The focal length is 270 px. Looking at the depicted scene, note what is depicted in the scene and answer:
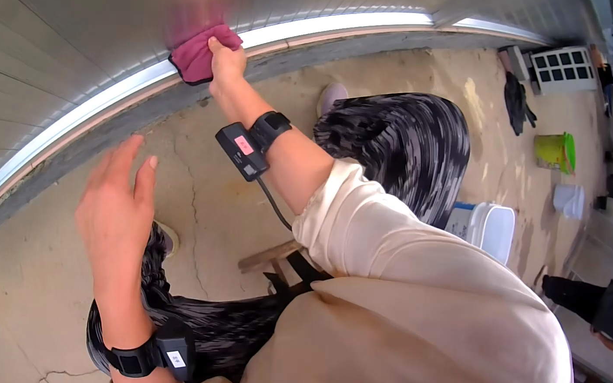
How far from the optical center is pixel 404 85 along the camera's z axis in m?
0.853

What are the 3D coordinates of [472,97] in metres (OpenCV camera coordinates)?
(0.752, -0.435, 0.987)

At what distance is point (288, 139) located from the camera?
31.7cm

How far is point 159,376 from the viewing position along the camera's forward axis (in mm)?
190

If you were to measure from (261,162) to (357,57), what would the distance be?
0.663 meters

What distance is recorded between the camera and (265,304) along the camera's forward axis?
0.416 metres

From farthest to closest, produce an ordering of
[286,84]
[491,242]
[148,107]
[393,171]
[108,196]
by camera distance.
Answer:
[491,242]
[286,84]
[148,107]
[393,171]
[108,196]

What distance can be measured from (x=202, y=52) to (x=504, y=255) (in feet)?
3.510

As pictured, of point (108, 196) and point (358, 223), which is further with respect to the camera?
point (358, 223)

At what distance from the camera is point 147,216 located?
7.84 inches

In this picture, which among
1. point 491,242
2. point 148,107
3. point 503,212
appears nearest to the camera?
point 148,107

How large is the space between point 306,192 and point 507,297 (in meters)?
0.235

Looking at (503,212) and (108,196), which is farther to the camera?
(503,212)

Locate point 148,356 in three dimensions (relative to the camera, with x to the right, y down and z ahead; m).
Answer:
(-0.149, 0.157, 0.188)

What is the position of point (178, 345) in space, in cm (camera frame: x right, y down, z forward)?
(-11.3, 13.8, 19.2)

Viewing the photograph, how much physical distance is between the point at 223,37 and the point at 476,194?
1146 millimetres

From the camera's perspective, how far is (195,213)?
670 millimetres

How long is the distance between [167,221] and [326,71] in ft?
2.073

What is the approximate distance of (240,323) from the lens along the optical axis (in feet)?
1.142

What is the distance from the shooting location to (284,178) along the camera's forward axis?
1.047 feet

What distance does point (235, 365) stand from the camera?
0.324 m

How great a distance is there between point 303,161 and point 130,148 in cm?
18.7
